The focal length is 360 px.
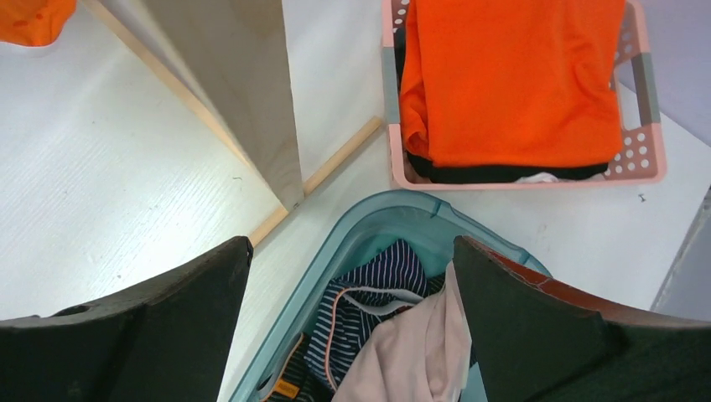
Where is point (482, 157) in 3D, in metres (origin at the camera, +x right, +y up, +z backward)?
(0.127, 0.044, -0.358)

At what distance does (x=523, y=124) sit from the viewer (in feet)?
1.192

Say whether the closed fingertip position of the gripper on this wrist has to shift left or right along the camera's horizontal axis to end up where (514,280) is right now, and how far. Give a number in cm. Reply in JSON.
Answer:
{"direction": "right", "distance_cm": 4.4}

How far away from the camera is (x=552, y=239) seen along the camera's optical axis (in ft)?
1.444

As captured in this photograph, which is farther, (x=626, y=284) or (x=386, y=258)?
(x=626, y=284)

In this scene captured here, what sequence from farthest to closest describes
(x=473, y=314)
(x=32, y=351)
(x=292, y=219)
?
(x=292, y=219) > (x=473, y=314) > (x=32, y=351)

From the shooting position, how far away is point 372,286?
1.142 ft

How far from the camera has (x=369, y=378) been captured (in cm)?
32.9

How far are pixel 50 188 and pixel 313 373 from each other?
33.7 cm

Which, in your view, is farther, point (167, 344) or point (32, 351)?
point (167, 344)

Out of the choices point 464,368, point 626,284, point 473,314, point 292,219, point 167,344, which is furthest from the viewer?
point 626,284

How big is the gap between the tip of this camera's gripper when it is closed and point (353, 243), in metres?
0.244

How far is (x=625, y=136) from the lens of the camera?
1.297 ft

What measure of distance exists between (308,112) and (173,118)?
15.1 centimetres

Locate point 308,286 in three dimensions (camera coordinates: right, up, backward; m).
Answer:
(-0.040, -0.075, -0.322)

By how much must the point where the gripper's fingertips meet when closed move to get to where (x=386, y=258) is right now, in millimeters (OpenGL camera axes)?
(35, -41, -226)

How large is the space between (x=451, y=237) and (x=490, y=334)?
0.885 feet

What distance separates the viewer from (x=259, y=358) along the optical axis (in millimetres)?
309

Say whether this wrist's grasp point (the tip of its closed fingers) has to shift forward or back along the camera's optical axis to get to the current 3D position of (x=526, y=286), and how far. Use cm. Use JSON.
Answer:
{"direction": "back", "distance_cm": 5.8}

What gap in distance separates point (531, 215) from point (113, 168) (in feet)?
1.584

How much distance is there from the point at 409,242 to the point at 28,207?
1.334 ft

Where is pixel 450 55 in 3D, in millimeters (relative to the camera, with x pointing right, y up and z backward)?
(96, 145, -356)

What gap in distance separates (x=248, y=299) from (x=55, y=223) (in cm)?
21.7

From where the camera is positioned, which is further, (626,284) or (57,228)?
(626,284)

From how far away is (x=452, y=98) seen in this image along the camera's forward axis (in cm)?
35.6

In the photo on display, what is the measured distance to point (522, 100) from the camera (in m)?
0.363

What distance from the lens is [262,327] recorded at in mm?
388
